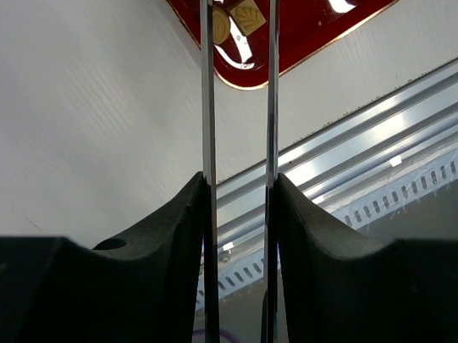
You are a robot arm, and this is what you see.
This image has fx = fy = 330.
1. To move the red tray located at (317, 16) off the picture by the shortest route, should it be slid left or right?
right
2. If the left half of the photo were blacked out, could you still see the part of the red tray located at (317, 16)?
yes
